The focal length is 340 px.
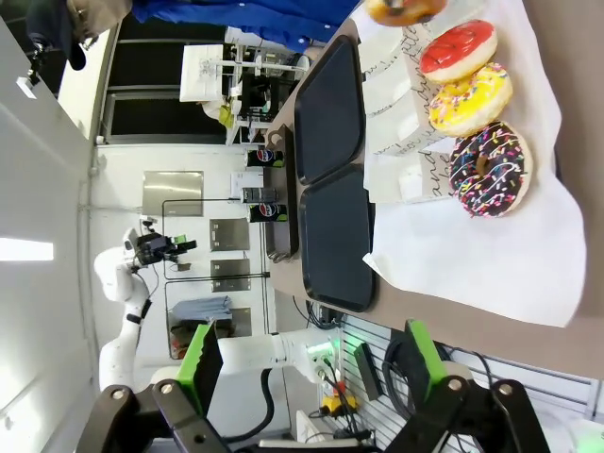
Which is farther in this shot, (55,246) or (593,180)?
(55,246)

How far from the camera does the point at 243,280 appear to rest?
4302mm

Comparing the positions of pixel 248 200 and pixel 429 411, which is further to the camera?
pixel 248 200

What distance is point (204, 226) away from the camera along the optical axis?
4157 mm

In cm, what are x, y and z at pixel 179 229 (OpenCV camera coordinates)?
(-151.9, -4.2, 404.2)

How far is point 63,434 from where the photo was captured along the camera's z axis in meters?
2.259

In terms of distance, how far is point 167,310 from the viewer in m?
3.880

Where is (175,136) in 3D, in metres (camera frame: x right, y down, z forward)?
(-1.603, -1.216, 3.974)

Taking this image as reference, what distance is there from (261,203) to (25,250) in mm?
2505

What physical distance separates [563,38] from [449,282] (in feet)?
0.932

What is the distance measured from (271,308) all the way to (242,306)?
0.395 meters

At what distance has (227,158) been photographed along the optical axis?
4279mm

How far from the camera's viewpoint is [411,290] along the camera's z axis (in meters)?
0.408

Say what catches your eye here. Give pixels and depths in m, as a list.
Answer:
- sprinkle donut (491, 170): 0.264 m

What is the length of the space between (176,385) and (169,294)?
4256 millimetres

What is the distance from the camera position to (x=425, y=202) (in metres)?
0.396

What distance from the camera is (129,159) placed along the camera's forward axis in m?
3.777

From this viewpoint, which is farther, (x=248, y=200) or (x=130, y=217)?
(x=130, y=217)
